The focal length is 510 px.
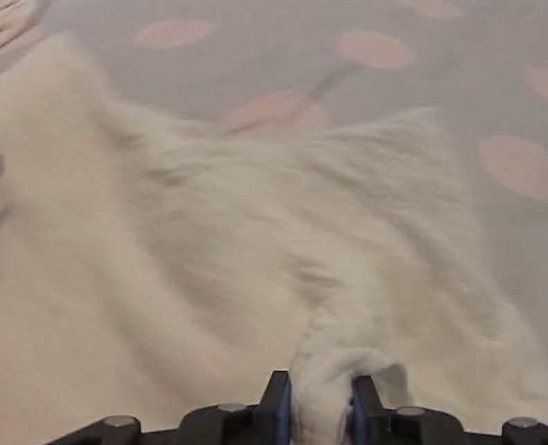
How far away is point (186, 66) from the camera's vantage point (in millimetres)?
422

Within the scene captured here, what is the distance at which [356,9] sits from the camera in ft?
1.708

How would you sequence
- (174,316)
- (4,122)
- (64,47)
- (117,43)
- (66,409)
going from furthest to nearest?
(117,43), (64,47), (4,122), (174,316), (66,409)

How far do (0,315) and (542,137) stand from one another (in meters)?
0.395

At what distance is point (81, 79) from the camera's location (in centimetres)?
32.7

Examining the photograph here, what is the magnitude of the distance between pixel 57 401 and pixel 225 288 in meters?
0.092

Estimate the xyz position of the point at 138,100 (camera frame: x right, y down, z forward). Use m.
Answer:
(-0.106, -0.095, 0.387)

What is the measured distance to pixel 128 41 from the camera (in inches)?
18.08

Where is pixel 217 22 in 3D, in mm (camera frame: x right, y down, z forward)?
(-58, -197, 485)

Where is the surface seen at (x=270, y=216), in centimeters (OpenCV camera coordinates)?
(-0.2, -0.3, 25.0)

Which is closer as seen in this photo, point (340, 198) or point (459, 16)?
point (340, 198)

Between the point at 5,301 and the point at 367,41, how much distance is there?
379 millimetres

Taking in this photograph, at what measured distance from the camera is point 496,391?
182 millimetres

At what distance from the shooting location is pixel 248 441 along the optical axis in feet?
0.303

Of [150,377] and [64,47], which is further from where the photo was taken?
[64,47]

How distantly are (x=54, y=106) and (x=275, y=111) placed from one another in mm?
158

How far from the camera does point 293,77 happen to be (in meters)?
0.411

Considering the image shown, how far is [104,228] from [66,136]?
82 millimetres

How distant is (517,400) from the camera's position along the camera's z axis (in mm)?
180

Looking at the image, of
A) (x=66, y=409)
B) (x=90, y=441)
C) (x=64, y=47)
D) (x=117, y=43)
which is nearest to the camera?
(x=90, y=441)

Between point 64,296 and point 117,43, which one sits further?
point 117,43

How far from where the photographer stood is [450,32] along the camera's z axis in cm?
49.6

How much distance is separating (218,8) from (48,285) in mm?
370
